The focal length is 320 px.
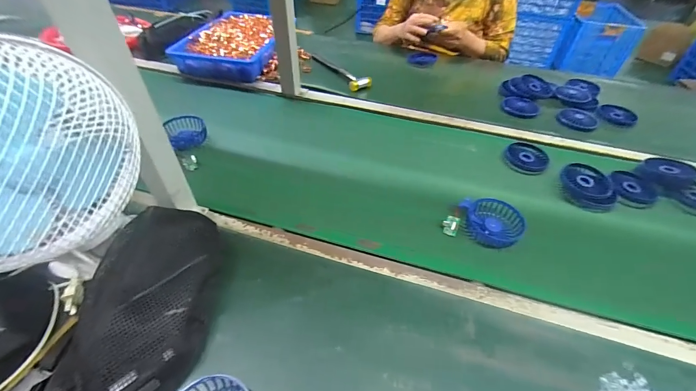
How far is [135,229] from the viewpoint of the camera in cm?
39.4

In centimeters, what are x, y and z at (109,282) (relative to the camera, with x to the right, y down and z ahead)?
(-26.1, 9.5, 35.5)

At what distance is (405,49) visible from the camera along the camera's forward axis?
1149mm

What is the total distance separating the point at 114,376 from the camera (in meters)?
0.33

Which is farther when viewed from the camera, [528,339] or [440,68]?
[440,68]

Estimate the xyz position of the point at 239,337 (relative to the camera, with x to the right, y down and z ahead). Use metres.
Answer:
(-0.137, 0.178, 0.407)

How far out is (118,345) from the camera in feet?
1.12

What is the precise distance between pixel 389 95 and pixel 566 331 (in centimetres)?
97.5

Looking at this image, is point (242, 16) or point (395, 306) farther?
point (242, 16)

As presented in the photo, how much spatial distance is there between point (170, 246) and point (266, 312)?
149 millimetres

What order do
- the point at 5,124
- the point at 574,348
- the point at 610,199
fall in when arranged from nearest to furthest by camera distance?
1. the point at 5,124
2. the point at 574,348
3. the point at 610,199

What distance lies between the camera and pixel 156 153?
435mm

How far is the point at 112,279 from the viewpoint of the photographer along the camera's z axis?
0.36 meters

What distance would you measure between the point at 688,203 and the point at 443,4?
2.763 ft

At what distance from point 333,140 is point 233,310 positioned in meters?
0.55

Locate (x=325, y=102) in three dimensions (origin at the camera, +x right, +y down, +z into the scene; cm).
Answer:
(-6.0, -24.2, 84.0)

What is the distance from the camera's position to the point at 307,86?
83.4 cm

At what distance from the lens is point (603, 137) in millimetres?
885

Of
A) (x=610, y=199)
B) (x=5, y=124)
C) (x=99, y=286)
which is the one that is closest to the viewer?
(x=5, y=124)

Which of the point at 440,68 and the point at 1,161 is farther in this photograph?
the point at 440,68

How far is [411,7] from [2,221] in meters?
1.16

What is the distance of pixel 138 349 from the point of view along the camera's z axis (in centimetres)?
35.2

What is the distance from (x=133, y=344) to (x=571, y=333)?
51.5 cm
